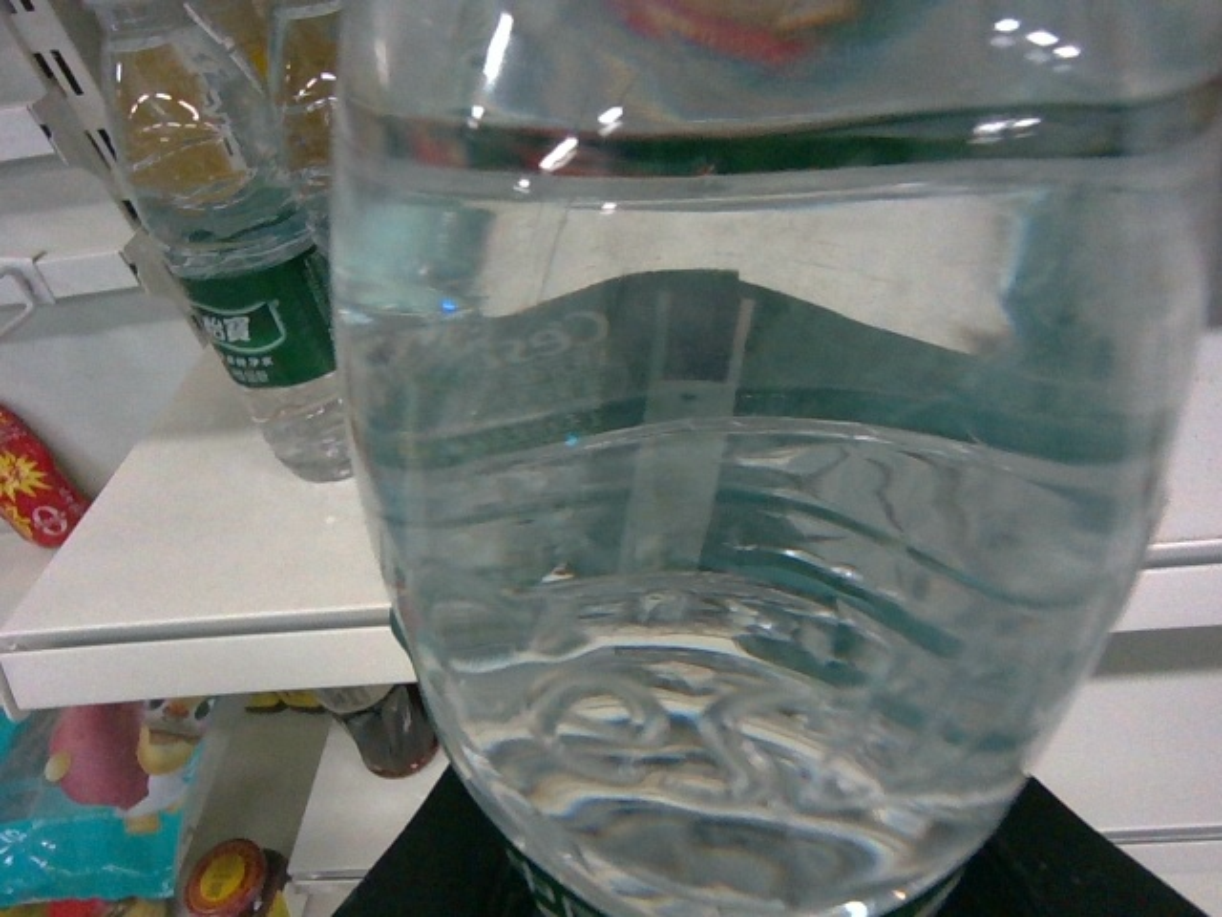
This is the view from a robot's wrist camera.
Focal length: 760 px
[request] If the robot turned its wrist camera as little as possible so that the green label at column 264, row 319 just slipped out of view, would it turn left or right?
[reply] right
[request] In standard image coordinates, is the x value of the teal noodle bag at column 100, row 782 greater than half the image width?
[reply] no
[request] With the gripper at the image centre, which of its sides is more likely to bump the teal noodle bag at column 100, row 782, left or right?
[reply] left
